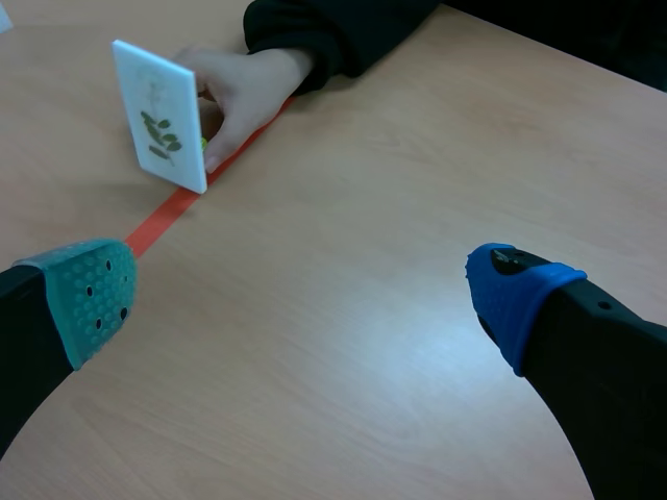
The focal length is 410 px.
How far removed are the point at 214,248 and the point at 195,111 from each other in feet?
0.35

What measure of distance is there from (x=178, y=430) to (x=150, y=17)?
0.46 metres

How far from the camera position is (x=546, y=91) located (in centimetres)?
49.3

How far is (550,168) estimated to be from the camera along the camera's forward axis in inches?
16.81

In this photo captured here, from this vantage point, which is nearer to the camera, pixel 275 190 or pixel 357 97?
pixel 275 190

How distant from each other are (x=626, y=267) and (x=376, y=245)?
0.24 metres

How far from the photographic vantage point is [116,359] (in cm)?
27.7

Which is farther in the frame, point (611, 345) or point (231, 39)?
point (231, 39)

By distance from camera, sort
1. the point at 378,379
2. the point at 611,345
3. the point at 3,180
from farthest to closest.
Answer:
the point at 3,180, the point at 378,379, the point at 611,345

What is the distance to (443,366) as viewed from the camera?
0.999 ft

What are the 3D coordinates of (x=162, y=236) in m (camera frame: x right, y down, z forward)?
(-0.144, -0.009, 0.330)

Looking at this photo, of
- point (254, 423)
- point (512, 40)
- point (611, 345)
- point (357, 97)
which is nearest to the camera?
point (611, 345)

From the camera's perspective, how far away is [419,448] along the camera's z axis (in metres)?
0.27

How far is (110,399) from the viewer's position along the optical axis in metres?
0.26

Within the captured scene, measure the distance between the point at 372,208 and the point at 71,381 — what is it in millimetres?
264

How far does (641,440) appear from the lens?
0.209 ft

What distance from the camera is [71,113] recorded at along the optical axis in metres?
0.38

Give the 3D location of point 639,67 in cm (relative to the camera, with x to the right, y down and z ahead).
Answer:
(40.8, -24.7, 54.7)

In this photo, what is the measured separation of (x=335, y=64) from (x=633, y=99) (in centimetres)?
38.5

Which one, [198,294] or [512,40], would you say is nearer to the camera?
[198,294]

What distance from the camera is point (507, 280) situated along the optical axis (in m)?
0.10

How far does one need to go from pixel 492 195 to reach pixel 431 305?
142 millimetres

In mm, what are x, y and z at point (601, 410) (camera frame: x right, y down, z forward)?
(47, 29, 72)
